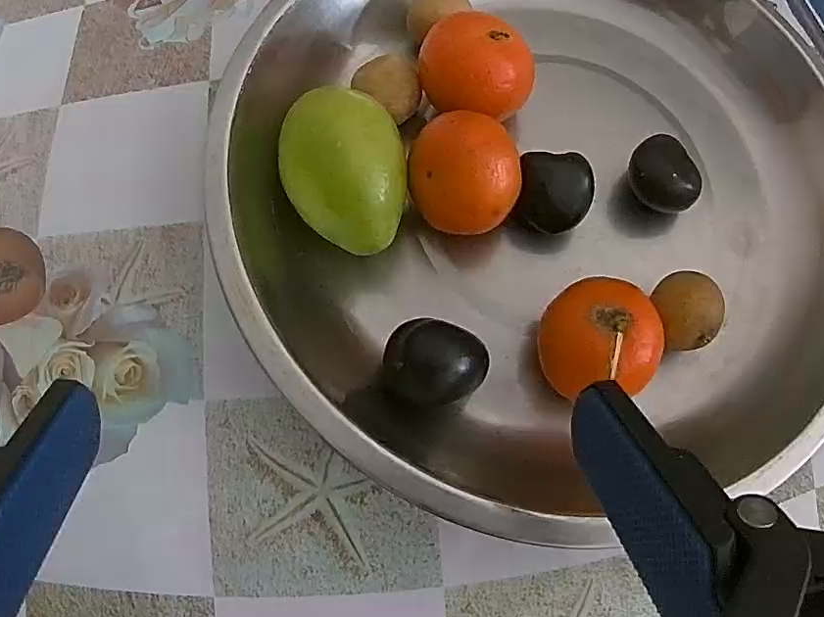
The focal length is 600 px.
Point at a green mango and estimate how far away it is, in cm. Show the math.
Position in the image: (342, 153)
Opposite edges: (342, 86), (342, 249)
Size in the image = 249 − 86 = 163 px
Physical size ≈ 4.9 cm
Distance = focal length × physical size ÷ size in the image = 600 × 4.9 ÷ 163 = 18.0 cm
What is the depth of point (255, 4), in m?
0.246
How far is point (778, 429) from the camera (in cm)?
13.0
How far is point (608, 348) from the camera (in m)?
0.141
